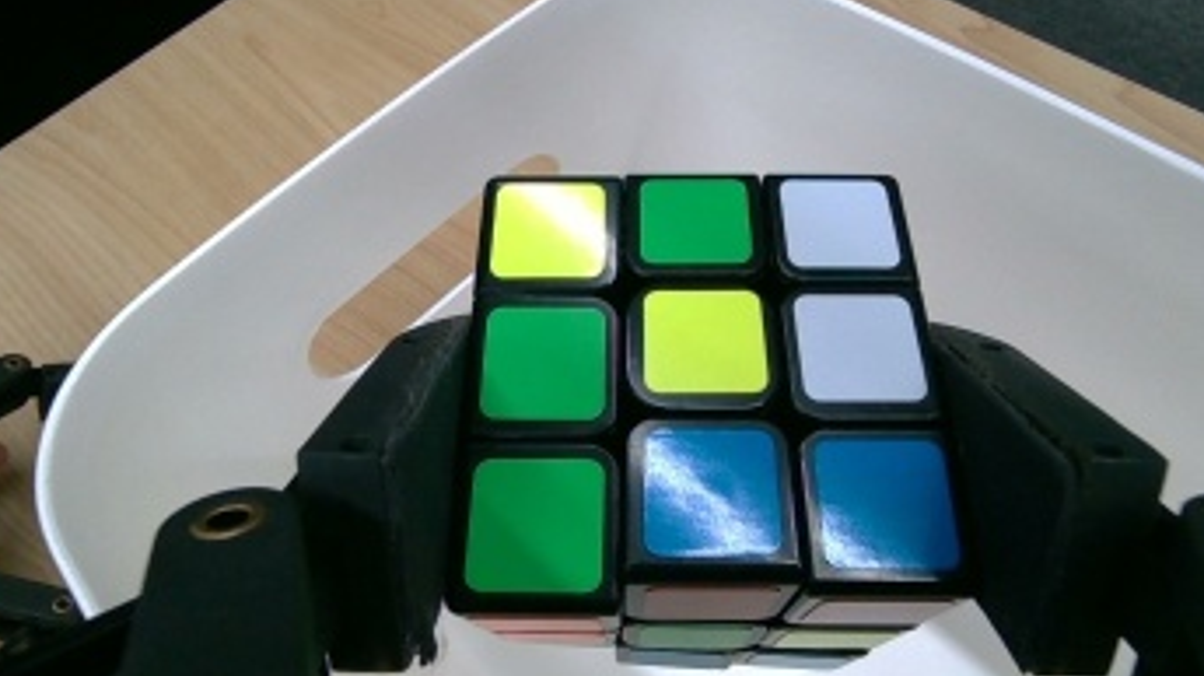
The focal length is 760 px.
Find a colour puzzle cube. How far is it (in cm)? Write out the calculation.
Position in the image: (708, 502)
Endpoints: (467, 422), (943, 422)
Size in pixels = 943 - 467 = 476 px
Actual size: about 5.5 cm
Depth = focal length * actual size / size in pixels = 760 * 5.5 / 476 = 8.8 cm
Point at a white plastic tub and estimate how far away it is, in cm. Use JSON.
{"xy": [687, 61], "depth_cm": 19.7}
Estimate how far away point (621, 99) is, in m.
0.204
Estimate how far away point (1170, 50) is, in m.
1.173
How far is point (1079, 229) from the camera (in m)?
0.158
